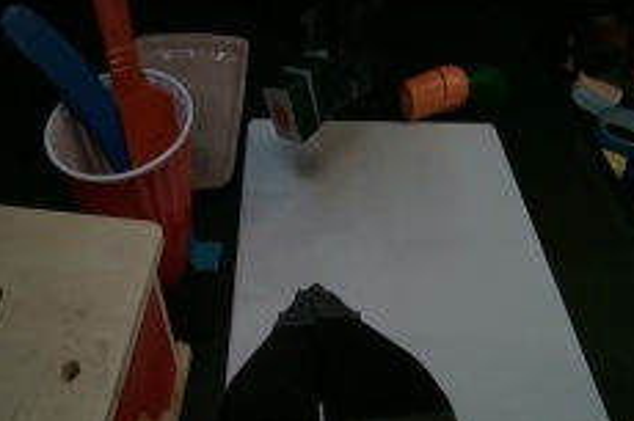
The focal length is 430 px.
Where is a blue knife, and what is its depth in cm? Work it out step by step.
Location: (86, 97)
Edge pixels: (62, 92), (89, 69)
Size in pixels = √((89 − 62)² + (92 − 69)²) = 35 px
Real size ≈ 2.2 cm
Depth = focal length × real size / size in pixels = 430 × 2.2 / 35 = 27.0 cm
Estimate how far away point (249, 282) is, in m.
0.339
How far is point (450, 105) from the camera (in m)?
0.454
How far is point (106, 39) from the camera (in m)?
0.294
